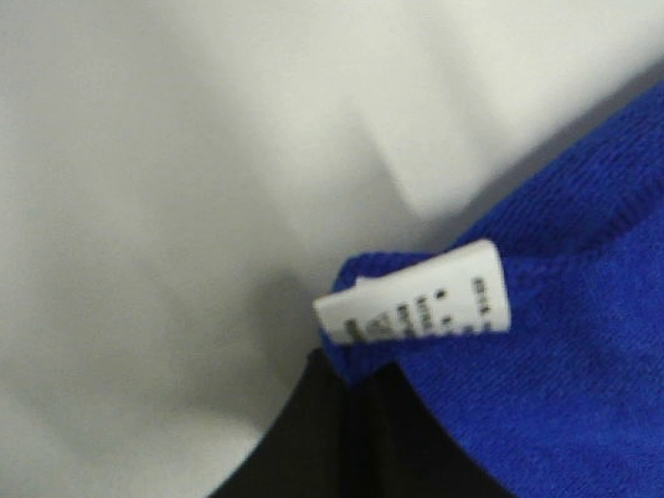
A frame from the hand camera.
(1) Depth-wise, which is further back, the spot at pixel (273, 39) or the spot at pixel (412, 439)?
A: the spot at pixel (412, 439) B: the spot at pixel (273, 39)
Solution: B
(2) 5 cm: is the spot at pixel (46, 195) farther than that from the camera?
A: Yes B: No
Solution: A
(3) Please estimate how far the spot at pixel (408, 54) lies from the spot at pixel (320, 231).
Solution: 4 cm
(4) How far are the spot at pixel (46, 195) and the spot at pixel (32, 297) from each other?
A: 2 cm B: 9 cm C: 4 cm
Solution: A
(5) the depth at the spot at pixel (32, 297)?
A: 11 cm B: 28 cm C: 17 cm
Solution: A
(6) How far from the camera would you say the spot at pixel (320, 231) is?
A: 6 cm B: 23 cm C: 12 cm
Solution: C
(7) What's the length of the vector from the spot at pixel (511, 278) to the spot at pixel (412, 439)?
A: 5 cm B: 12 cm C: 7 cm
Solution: A
